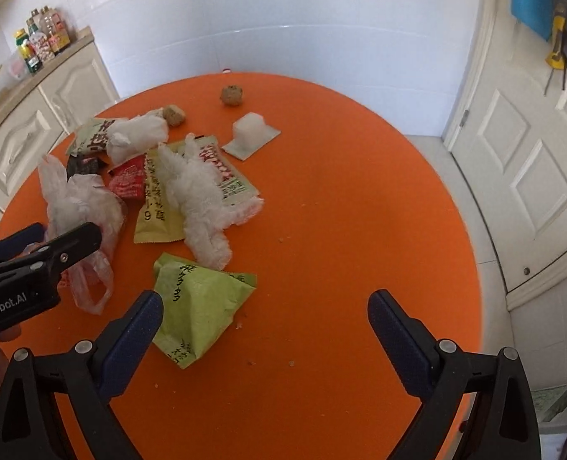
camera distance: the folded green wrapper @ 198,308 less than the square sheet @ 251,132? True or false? true
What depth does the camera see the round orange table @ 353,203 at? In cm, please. 17.5cm
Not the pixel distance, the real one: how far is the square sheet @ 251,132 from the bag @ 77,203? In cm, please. 14.7cm
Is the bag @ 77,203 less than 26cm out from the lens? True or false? true
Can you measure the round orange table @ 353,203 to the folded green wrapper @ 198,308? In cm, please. 12.1cm
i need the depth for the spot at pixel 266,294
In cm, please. 14.4cm
